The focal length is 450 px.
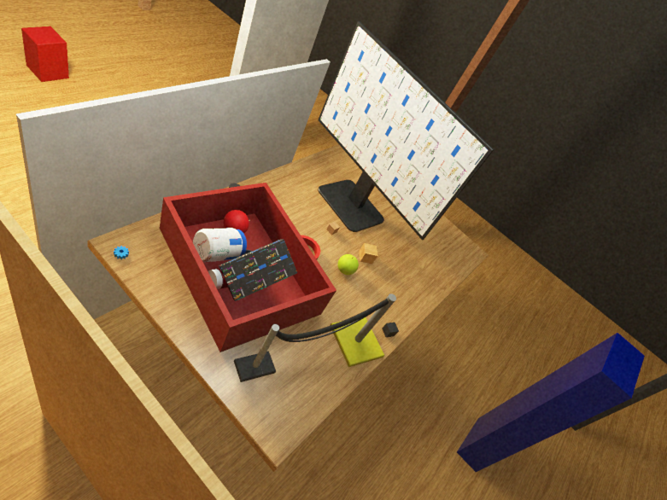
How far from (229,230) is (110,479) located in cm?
78.0

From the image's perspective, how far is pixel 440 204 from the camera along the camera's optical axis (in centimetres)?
129.5

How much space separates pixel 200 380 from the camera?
3.381 ft

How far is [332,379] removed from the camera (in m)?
1.14

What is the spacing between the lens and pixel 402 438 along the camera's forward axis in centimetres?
208.3

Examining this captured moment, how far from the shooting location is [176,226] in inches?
44.12

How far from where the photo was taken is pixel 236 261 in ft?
3.63

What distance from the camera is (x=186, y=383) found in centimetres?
188.8

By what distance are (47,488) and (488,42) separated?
248.9 cm

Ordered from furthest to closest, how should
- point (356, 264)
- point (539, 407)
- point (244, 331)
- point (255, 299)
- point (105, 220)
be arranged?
point (539, 407)
point (105, 220)
point (356, 264)
point (255, 299)
point (244, 331)

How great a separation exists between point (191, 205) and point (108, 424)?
558 mm

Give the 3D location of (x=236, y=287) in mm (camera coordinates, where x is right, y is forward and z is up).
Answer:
(-236, 1108, -91)

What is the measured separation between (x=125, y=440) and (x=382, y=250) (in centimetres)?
90.9

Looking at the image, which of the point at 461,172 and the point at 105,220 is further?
the point at 105,220

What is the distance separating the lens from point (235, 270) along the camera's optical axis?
110.6 cm

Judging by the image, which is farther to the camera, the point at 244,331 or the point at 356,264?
the point at 356,264

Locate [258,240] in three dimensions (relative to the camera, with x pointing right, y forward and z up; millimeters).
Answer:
(-221, 1332, 29)

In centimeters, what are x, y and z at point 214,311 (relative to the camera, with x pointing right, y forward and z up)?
(-27.3, 104.0, -14.2)

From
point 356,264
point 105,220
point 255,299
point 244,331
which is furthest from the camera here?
point 105,220

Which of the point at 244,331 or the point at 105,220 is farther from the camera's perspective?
the point at 105,220

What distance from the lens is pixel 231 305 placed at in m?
1.16

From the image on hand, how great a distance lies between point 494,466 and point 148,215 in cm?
193.1

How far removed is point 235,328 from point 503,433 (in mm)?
1420
